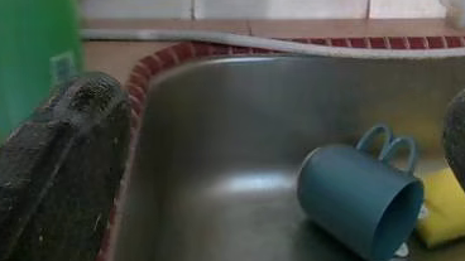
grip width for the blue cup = 10.5 cm
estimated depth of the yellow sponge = 45.8 cm
